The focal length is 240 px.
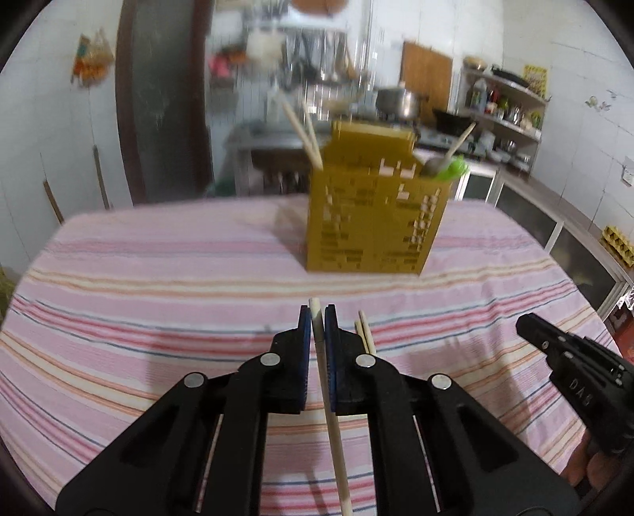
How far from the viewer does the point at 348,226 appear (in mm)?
256

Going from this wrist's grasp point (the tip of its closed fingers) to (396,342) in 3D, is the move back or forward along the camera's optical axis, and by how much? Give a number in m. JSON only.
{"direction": "forward", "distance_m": 0.085}

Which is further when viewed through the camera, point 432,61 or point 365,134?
point 432,61

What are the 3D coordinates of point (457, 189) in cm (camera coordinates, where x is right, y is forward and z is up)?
(79.4, 118.5, 36.0)

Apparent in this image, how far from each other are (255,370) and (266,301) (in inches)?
7.11

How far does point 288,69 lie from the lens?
1.038m

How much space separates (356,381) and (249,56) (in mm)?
1380

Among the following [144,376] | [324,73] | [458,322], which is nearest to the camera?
[144,376]

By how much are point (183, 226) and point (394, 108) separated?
1.137 m

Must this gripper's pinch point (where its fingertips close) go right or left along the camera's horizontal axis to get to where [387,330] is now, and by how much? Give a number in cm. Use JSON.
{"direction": "right", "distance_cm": 7.0}

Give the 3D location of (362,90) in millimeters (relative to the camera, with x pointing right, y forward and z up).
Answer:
(277, 1241, 989)

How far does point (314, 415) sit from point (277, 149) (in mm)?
972

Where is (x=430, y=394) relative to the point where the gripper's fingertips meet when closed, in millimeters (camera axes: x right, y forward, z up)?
(34, -73, -7)

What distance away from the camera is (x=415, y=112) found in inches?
40.98

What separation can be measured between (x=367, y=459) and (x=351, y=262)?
211mm

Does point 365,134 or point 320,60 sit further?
point 320,60

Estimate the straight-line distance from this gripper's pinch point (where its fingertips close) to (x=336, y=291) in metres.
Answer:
0.140

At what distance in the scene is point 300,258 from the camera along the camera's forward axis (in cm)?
30.8

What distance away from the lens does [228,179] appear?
57.54 inches

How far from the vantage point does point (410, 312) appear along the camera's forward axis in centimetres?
24.5

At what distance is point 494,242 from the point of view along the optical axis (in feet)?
1.224

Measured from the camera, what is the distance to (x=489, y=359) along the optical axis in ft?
0.636

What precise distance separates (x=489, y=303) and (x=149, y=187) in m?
1.850

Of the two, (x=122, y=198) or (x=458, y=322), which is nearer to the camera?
(x=458, y=322)

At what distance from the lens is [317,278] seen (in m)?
0.284

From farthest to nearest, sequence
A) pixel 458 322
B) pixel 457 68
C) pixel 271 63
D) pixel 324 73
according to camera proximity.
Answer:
pixel 457 68 > pixel 324 73 > pixel 271 63 > pixel 458 322

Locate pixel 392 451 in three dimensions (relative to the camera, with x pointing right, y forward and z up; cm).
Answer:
(1.7, 3.9, -4.4)
